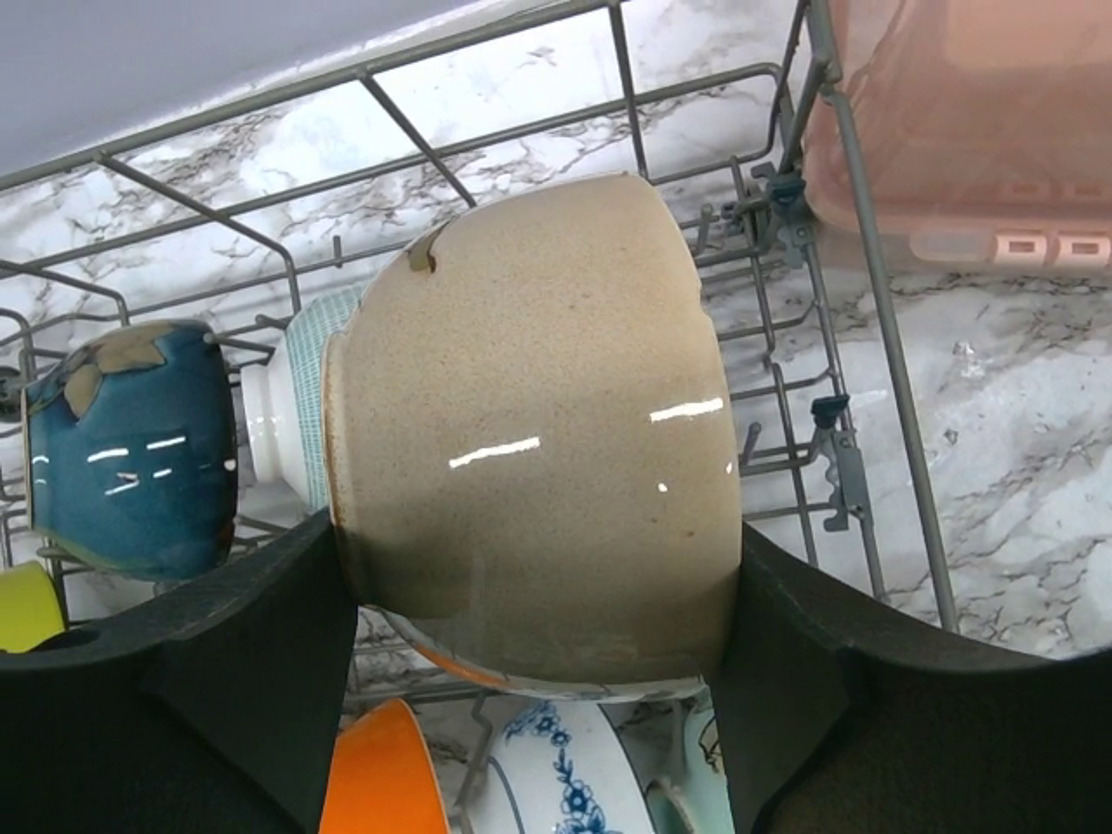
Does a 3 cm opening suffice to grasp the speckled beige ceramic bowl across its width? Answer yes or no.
no

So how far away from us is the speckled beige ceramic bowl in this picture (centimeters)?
10.0

